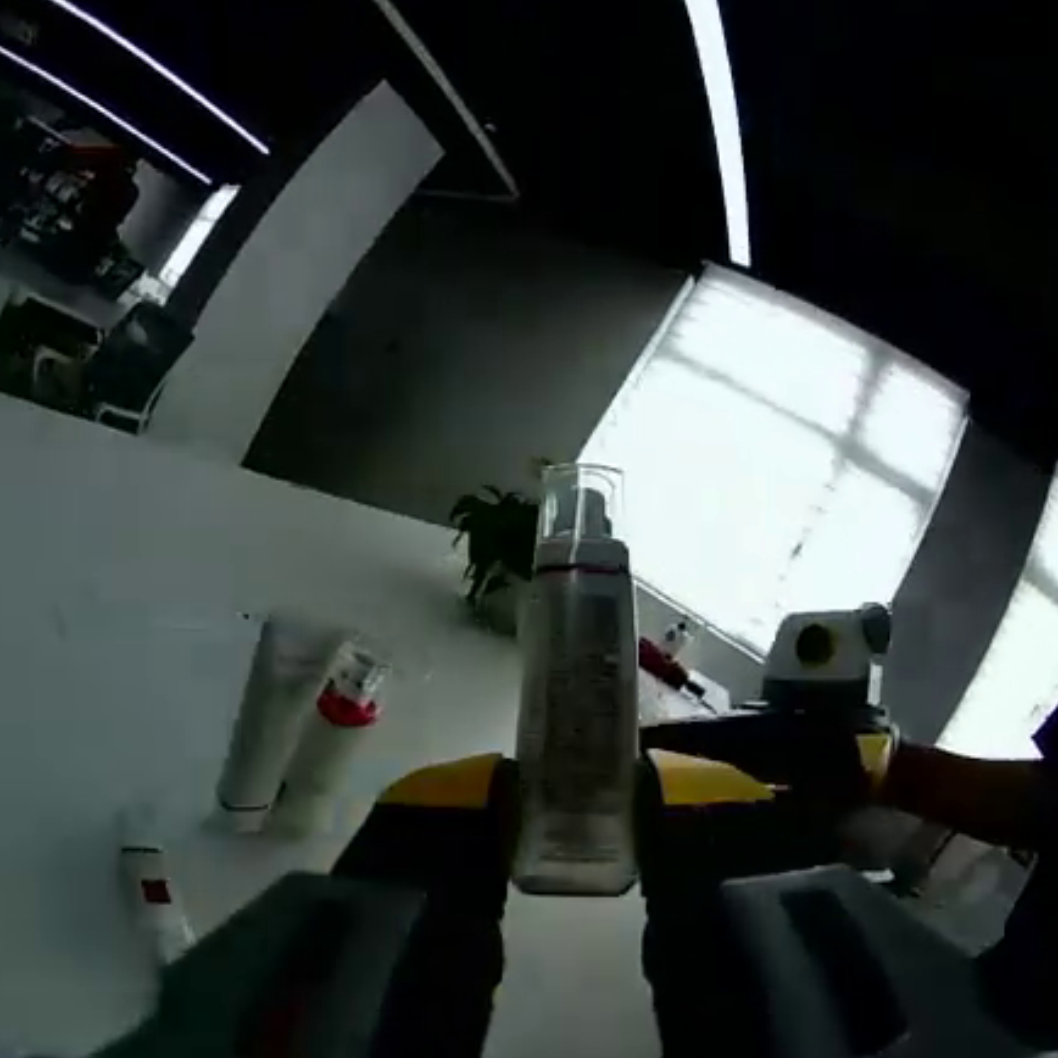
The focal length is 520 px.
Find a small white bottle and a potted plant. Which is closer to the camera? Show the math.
Small white bottle: pixel (581, 622), depth: about 11.9 cm
Potted plant: pixel (496, 522), depth: about 109.2 cm
Compare the depths: 11.9 < 109.2
Answer: small white bottle
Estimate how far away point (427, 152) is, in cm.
246.4
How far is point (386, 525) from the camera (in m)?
1.372
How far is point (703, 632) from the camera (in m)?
2.397
